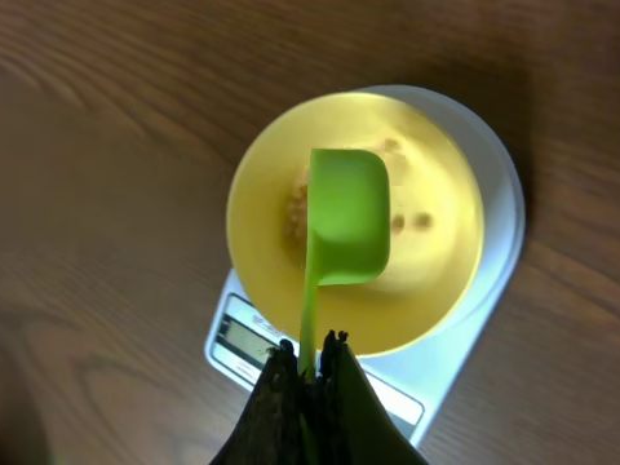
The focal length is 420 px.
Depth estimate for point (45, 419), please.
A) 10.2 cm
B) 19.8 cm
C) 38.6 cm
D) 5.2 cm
C) 38.6 cm
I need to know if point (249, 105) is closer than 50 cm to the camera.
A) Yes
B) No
A) Yes
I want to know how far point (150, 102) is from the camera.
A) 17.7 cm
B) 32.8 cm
B) 32.8 cm
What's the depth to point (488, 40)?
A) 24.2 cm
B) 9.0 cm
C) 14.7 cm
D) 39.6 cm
A) 24.2 cm
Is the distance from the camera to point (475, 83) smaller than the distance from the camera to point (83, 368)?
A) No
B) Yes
B) Yes
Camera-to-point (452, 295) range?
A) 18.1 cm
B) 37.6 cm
A) 18.1 cm
